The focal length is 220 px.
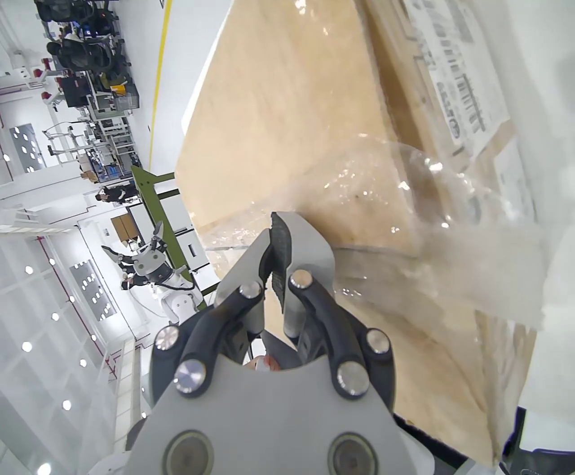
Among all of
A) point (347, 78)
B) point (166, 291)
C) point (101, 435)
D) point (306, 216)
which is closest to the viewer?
point (347, 78)

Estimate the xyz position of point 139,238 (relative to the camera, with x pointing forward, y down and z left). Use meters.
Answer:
(1.751, 0.069, 1.132)

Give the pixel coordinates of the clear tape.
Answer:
(449, 235)

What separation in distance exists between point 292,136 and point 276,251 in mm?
56

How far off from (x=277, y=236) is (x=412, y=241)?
0.061 m

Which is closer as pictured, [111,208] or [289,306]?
[289,306]

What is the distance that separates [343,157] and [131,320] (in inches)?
292.63

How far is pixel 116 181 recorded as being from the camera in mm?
5290

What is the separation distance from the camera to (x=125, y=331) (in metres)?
5.841

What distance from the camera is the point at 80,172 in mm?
4919

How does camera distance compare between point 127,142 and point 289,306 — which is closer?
point 289,306

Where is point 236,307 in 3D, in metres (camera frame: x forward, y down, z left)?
(0.077, 0.028, 0.015)

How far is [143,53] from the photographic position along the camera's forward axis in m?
2.587

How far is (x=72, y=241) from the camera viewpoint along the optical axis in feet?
17.989

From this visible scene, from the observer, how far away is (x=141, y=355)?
5.601 metres

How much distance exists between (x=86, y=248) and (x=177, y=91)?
18.509 feet

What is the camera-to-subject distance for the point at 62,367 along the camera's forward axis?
4.279 m

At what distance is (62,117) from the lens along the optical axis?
14.326 feet
